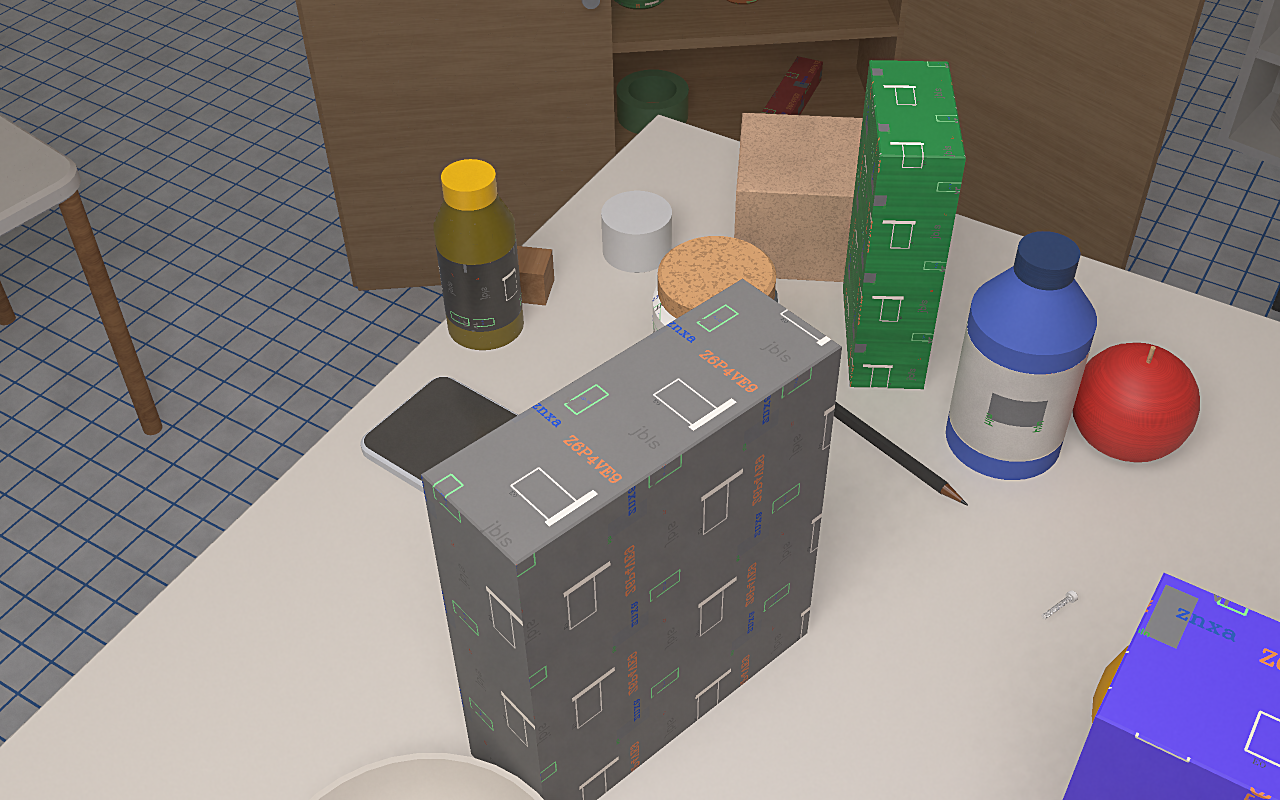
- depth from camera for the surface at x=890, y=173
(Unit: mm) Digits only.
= 717
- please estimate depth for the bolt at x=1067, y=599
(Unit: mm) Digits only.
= 712
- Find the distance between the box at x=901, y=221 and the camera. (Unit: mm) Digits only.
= 738
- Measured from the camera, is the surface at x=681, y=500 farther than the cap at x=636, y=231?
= no
